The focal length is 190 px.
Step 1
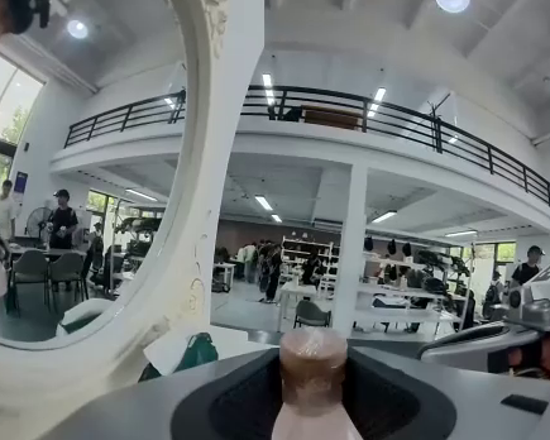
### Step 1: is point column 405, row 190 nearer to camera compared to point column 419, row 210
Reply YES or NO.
YES

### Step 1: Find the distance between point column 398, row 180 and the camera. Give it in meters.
2.44 m

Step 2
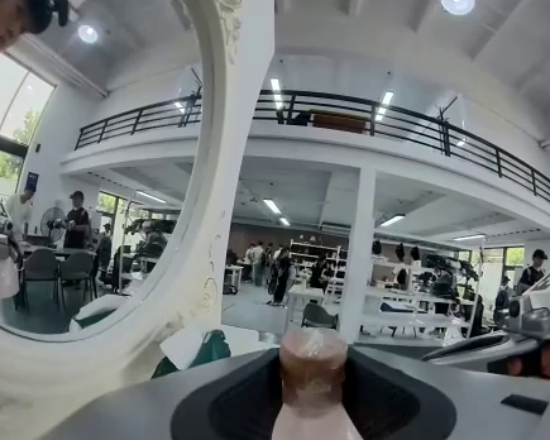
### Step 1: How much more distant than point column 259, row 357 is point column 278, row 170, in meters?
3.09 m

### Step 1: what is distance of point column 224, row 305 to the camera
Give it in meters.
3.78 m

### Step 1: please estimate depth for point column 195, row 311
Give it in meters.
0.43 m

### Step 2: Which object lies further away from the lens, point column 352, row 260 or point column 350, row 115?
Point column 350, row 115

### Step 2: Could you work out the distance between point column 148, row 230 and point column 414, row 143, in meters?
4.51 m

